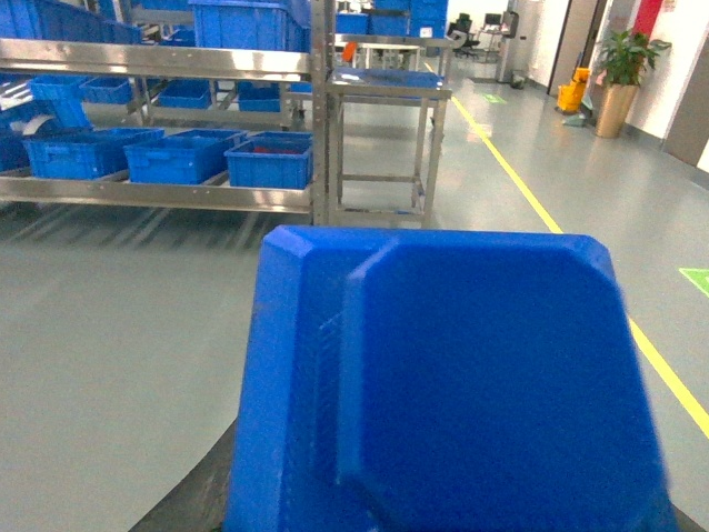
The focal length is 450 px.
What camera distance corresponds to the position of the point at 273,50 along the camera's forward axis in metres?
1.70

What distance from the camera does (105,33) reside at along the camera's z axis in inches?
83.25

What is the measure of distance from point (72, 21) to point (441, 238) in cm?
238.2

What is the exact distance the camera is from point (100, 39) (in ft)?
6.83

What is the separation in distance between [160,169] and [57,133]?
2.875ft

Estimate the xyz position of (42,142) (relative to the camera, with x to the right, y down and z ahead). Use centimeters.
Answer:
(-137.3, -54.5, 202.1)

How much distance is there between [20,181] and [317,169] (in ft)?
4.25

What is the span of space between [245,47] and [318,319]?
1874mm

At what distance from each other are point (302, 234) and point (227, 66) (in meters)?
1.86

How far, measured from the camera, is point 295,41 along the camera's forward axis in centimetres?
190.2

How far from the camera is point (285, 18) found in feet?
5.58

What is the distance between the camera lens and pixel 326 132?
2.03 meters

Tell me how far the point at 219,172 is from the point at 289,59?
2.501ft

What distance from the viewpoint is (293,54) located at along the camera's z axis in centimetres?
169.3

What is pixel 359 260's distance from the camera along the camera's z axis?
0.230ft

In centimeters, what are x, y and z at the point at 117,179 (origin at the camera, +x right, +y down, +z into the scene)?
(-108.2, -39.6, 208.2)

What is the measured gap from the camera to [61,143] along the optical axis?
2023 mm

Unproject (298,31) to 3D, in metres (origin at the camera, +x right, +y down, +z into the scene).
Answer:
(-0.238, -1.001, 1.940)
